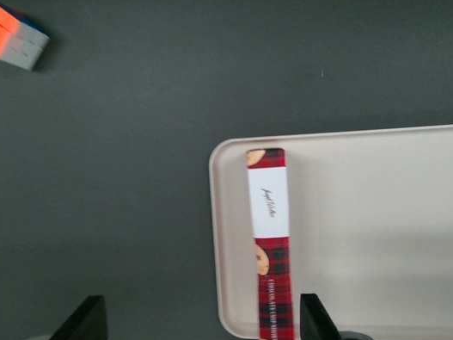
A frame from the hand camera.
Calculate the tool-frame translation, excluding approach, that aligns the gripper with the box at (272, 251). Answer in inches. Right by 2.4 inches and down by 1.6 inches.
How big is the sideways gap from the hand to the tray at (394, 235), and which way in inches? Right by 8.5 inches.
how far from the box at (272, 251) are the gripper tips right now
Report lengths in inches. Around 7.3 inches.
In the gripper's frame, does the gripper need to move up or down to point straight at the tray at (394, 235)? Down.
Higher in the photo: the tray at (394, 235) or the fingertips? The tray at (394, 235).
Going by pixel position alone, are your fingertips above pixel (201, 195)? No.
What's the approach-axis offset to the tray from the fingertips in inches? Around 9.0 inches.
